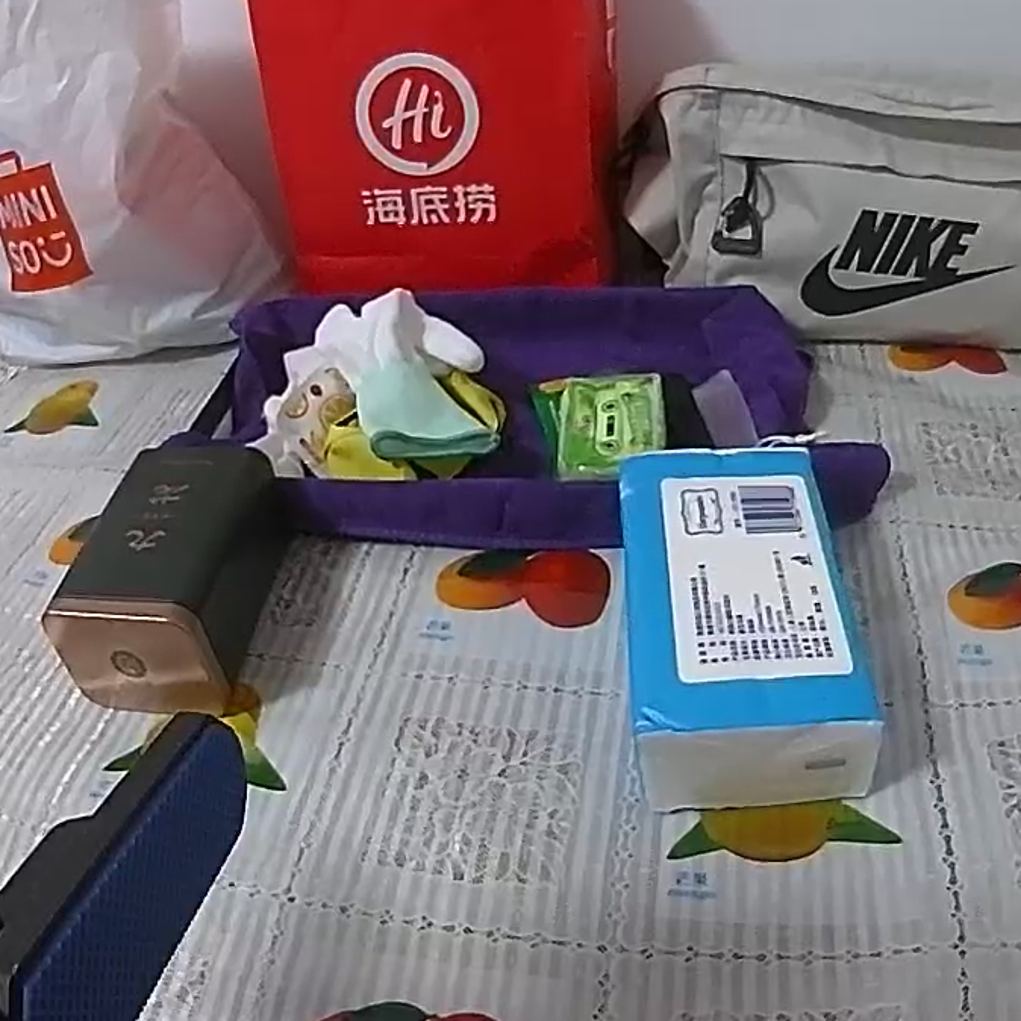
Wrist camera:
- More than 5 centimeters wide: is that true of the blue tissue pack at (746,608)?
- yes
- Which is nearer in depth, the grey Nike pouch at (905,229) or the blue tissue pack at (746,608)?
- the blue tissue pack
